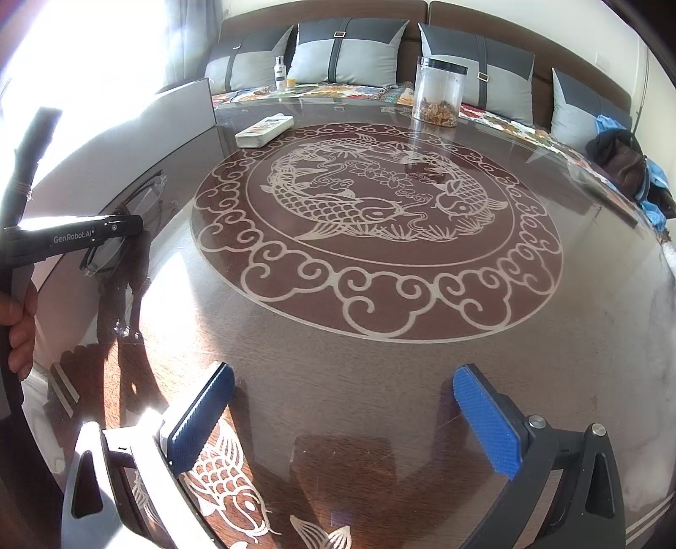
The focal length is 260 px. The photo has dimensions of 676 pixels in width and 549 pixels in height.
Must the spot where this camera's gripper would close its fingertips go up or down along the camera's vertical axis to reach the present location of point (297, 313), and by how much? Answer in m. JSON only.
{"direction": "up", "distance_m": 0.025}

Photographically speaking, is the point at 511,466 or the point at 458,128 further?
the point at 458,128

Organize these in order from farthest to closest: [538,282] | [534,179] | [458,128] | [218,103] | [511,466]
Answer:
1. [218,103]
2. [458,128]
3. [534,179]
4. [538,282]
5. [511,466]

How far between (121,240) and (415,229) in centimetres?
26.0

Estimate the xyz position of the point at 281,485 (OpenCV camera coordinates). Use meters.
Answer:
(-0.025, 0.080, 0.083)

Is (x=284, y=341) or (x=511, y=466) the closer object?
(x=511, y=466)

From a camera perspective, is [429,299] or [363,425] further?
[429,299]

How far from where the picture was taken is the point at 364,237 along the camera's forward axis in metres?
0.17

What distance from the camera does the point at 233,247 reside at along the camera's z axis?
0.538 feet

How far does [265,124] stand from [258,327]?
30.1 centimetres

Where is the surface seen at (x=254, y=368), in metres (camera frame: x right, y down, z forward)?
(-0.042, 0.037, 0.115)

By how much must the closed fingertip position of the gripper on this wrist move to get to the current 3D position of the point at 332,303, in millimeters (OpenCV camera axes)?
(-6, -29, 8)

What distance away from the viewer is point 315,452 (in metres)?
0.09

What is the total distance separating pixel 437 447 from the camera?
0.09m

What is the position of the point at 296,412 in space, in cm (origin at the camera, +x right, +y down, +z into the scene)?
(-2.0, 5.3, 10.3)

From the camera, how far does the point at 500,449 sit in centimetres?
6.1

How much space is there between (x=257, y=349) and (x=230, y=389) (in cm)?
2.5

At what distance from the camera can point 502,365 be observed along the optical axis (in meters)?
0.11

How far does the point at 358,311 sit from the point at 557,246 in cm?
19.3

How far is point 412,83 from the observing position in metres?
0.90

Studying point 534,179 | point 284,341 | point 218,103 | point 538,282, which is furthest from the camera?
point 218,103

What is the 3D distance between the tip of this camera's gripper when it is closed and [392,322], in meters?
0.03

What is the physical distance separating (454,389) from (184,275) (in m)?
0.17

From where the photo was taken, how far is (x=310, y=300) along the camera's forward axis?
13.8 centimetres

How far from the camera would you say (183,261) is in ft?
0.52

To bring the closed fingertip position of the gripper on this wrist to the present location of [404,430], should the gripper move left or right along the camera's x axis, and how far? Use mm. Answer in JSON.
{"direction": "right", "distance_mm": 26}

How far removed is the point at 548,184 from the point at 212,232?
1.300 ft
